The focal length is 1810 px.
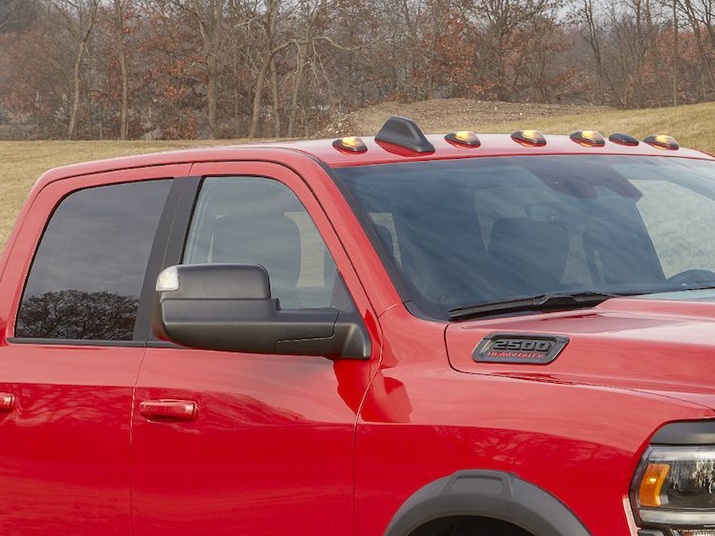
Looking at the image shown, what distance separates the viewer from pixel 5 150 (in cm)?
4998

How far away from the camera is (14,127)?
81790mm

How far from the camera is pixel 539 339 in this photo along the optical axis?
4.33m

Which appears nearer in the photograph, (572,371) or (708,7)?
(572,371)

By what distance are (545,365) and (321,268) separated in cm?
96

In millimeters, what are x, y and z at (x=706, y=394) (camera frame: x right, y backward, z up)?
(762, -3906, -276)

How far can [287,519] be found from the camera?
4790 millimetres

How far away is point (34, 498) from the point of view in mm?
5628

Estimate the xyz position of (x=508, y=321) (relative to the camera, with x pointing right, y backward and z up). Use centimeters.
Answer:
(39, -462, -14)

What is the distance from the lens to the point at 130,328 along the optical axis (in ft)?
18.1

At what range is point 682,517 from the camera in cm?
381

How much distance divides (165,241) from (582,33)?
2724 inches

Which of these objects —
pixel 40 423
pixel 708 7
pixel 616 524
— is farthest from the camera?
pixel 708 7

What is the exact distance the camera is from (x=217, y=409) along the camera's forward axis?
197 inches

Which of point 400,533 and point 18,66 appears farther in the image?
point 18,66

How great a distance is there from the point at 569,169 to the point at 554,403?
1459 millimetres

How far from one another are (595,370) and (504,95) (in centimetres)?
6329

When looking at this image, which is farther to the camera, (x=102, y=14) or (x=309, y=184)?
(x=102, y=14)

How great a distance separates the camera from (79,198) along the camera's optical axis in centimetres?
598

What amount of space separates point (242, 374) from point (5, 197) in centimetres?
3497

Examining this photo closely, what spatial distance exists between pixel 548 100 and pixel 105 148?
24.5 metres

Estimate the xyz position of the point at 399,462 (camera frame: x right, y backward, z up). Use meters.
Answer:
(0.10, -4.48, -0.48)

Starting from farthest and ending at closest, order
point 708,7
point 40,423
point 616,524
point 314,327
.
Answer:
point 708,7, point 40,423, point 314,327, point 616,524
